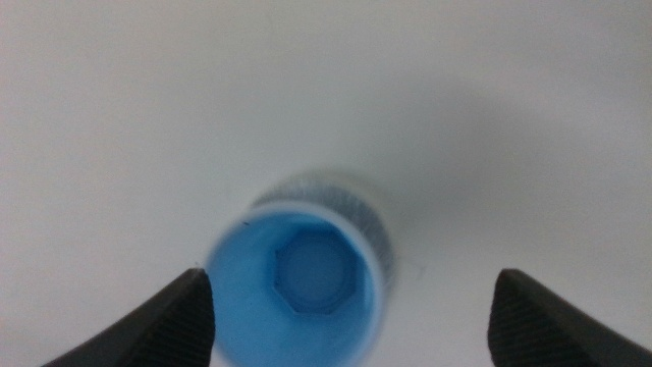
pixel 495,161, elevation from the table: 0 centimeters.
